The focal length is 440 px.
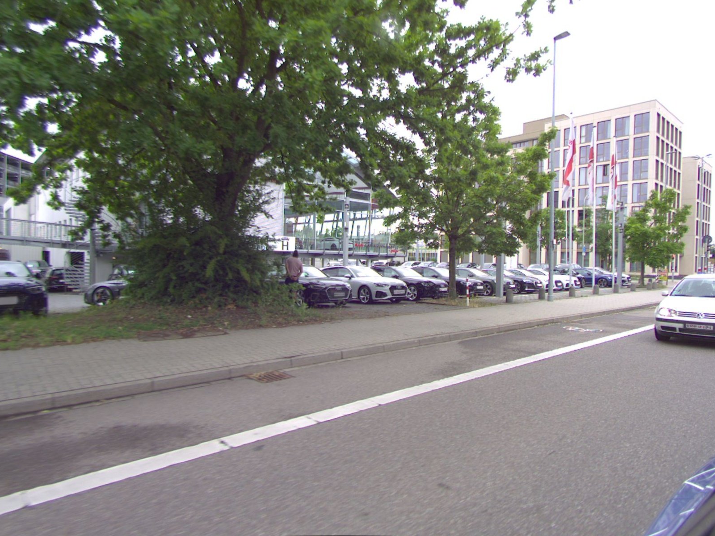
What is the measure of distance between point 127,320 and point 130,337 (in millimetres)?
1242

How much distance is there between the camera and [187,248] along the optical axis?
9.19 meters

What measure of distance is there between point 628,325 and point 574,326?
1622 millimetres

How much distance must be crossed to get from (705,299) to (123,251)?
13.3 metres

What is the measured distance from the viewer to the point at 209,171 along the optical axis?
9691 millimetres

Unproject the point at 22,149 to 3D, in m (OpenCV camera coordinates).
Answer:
(-8.83, -3.00, 11.35)

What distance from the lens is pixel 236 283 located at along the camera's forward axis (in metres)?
9.93

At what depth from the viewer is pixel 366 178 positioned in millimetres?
8152

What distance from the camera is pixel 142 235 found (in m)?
10.3

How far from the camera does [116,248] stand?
11304mm

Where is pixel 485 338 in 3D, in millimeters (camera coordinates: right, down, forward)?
(2677, 1435, 9458)

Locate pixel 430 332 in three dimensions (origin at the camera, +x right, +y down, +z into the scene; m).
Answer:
(1.50, 1.29, 9.26)

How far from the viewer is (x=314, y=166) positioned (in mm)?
10393

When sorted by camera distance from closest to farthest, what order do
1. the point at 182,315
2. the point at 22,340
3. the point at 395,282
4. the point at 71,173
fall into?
the point at 22,340 < the point at 182,315 < the point at 71,173 < the point at 395,282

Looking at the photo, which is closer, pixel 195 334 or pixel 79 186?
pixel 195 334

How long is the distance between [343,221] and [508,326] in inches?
737

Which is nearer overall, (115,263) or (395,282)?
(115,263)

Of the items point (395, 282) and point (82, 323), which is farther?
point (395, 282)

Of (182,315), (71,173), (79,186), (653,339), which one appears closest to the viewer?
(182,315)

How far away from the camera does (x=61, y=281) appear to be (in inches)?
1029

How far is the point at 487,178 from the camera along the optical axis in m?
13.6

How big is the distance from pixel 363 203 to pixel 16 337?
1463 inches

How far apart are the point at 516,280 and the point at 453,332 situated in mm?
16106
